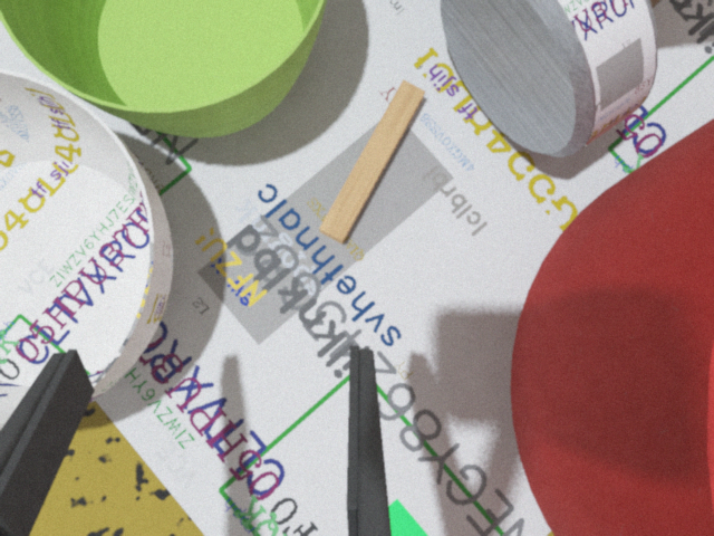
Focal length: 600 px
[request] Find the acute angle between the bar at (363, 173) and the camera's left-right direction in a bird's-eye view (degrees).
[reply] Approximately 61°.
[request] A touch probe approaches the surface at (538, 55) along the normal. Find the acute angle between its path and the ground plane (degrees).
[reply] Approximately 0°.
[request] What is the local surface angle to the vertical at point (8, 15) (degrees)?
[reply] Approximately 5°.
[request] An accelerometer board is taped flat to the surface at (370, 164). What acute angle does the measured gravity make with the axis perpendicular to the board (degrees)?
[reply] Approximately 0°.
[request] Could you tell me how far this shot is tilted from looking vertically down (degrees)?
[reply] Approximately 7°.
